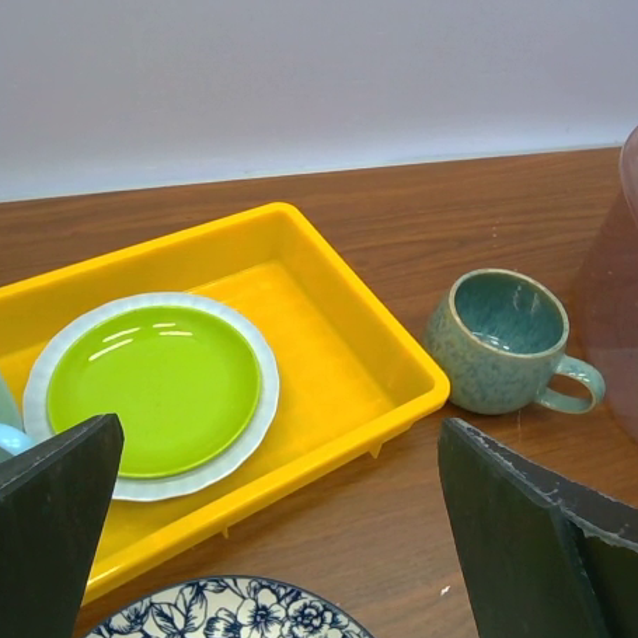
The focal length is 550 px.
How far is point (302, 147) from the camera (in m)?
0.655
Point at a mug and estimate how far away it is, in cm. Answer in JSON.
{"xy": [497, 330], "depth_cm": 48.2}
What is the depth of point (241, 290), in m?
0.516
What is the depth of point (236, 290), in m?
0.515
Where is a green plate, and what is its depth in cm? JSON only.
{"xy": [178, 375], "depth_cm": 42.5}
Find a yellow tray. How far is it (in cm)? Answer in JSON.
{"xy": [359, 379], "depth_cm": 46.5}
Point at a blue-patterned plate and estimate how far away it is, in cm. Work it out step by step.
Pixel: (209, 624)
Edges: (101, 624), (359, 624)
Span in the image = 359 - 101 = 258 px
Physical span ≈ 13.6 cm
Depth = focal length · physical span / span in the image = 550 · 13.6 / 258 = 29.0 cm
